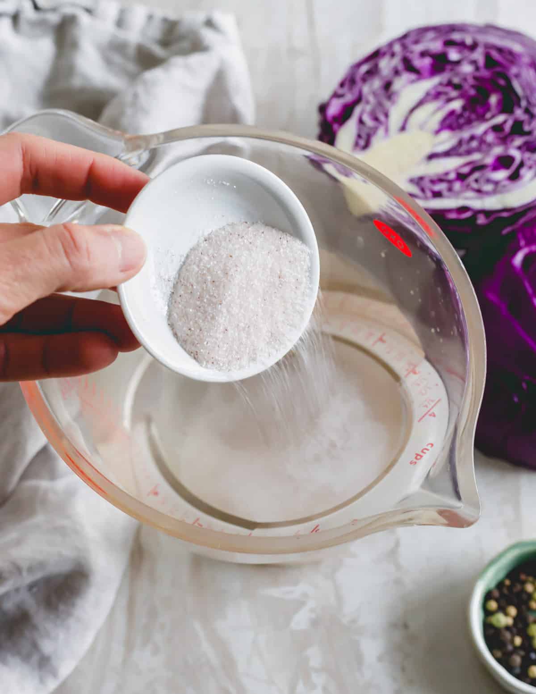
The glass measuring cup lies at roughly 35.6 centimetres from the camera.
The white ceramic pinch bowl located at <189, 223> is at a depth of 31.3 centimetres.
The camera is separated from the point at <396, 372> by 36.1 centimetres.
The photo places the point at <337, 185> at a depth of 34.9 centimetres.
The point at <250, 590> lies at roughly 36.3 centimetres from the camera.
